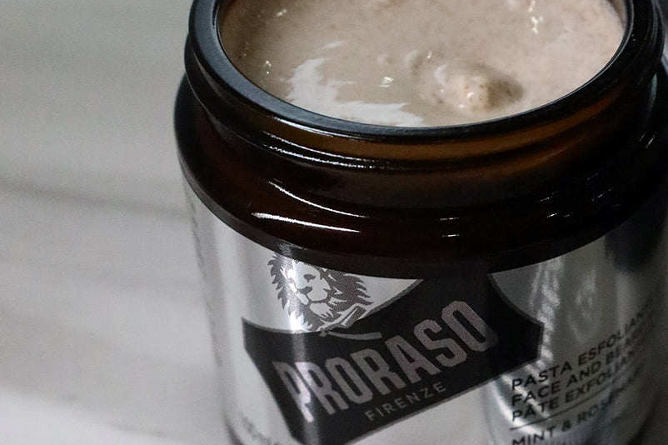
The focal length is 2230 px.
Report the depth value at the amber glass jar at pixel (430,257).
Depth: 27.7 centimeters.
Report the depth value at the jar label at pixel (436,371).
Depth: 29.0 centimeters.
Report the depth value at the black banner on label at pixel (391,361).
Depth: 28.8 centimeters.
Report the depth value at the beige scrub paste at pixel (421,32).
Depth: 30.8 centimeters.
